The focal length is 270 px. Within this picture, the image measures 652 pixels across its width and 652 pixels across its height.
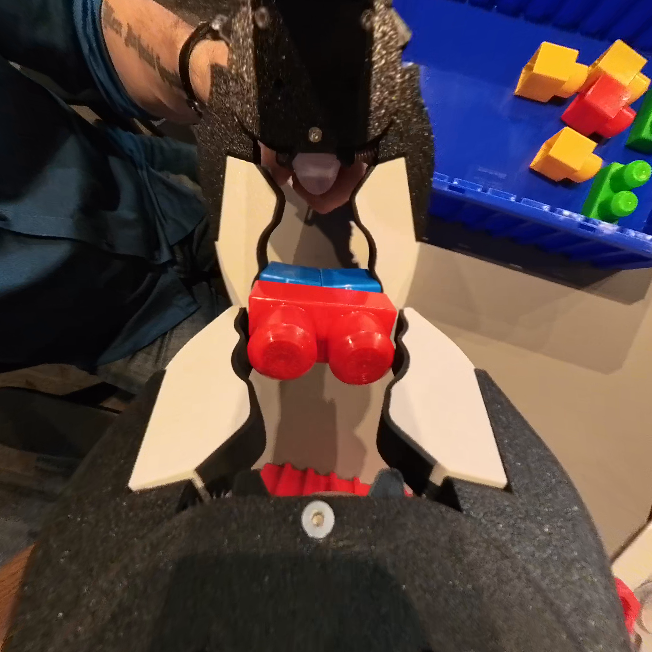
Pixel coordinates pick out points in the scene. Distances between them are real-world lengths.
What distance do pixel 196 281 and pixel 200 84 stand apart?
1.457 ft

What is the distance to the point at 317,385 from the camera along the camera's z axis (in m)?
0.37

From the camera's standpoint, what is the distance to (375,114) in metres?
0.12

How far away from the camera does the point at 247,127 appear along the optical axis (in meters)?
0.12

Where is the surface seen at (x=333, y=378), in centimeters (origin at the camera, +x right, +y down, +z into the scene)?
(1.0, 7.1, 36.9)

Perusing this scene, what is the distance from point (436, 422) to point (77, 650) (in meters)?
0.07

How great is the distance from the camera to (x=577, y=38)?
31.5 centimetres

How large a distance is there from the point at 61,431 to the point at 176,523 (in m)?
0.56

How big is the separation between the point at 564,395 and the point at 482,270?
192mm

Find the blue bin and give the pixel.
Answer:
[529, 197]

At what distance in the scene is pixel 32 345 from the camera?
38.7 cm

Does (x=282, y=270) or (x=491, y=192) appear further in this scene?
(x=491, y=192)

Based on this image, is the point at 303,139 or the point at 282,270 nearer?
the point at 303,139

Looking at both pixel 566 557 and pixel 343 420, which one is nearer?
pixel 566 557

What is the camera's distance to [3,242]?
11.69 inches

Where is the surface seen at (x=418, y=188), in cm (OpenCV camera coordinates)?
(4.4, -6.6, 13.1)

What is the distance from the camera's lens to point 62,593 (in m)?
0.04

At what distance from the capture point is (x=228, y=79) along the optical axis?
114mm
